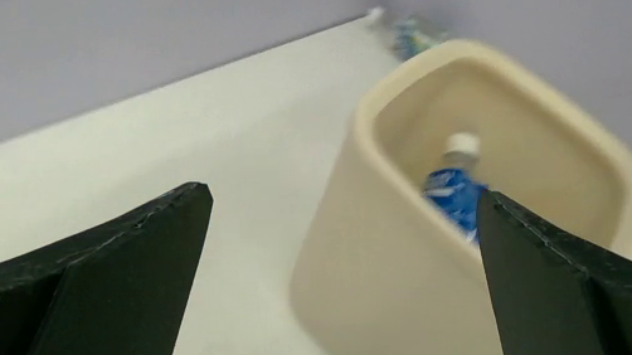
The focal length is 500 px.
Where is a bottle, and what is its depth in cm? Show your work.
Position in the image: (451, 188)
Opposite edges: (425, 182), (479, 189)
Apparent span = √((479 - 425)² + (189 - 182)²) = 54 px
Physical span ≈ 4.8 cm
Distance = focal length · physical span / apparent span = 500 · 4.8 / 54 = 44.4 cm
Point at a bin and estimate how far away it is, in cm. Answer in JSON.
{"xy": [389, 292], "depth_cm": 35.7}
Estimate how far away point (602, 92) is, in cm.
72.8
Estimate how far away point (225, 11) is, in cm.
62.2
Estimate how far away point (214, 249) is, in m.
0.508
